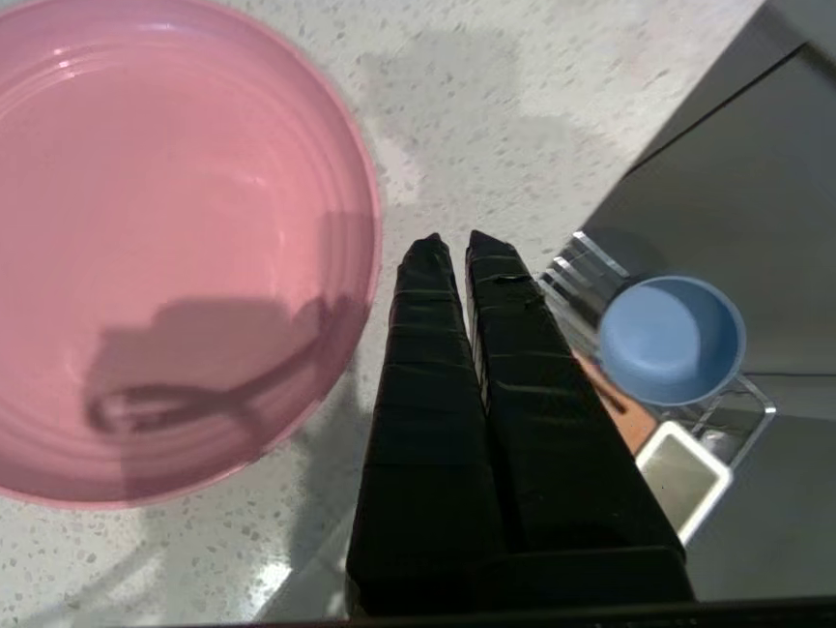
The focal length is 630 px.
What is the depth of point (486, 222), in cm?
27.1
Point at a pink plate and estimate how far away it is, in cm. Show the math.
Location: (87, 241)
Endpoints: (19, 6), (190, 489)
Apparent size = sqrt((190 - 19)**2 + (489 - 6)**2) = 512 px
Physical size ~ 20.2 cm
Distance = focal length * physical size / apparent size = 630 * 20.2 / 512 = 24.9 cm
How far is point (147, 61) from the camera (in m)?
0.270
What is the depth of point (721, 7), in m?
0.299
